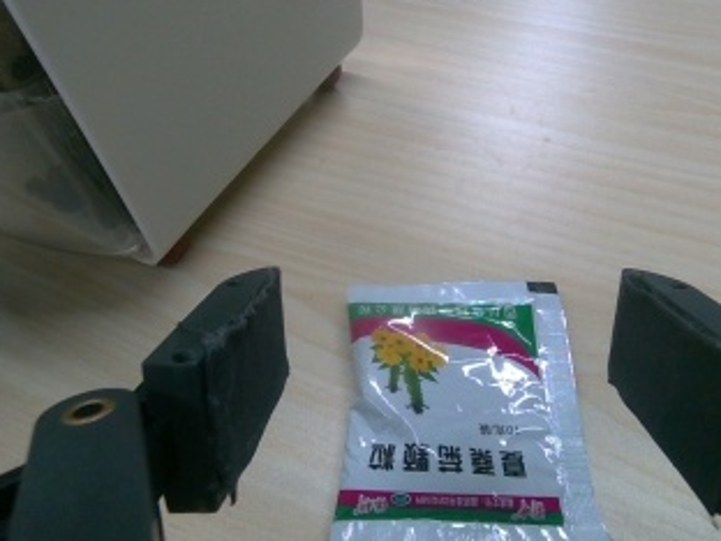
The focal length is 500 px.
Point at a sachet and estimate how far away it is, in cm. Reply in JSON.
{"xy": [463, 408], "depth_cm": 14.1}
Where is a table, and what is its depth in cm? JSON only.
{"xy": [662, 135], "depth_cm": 23.2}
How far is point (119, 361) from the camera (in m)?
0.159
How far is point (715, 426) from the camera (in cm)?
7.1
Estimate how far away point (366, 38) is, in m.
0.285
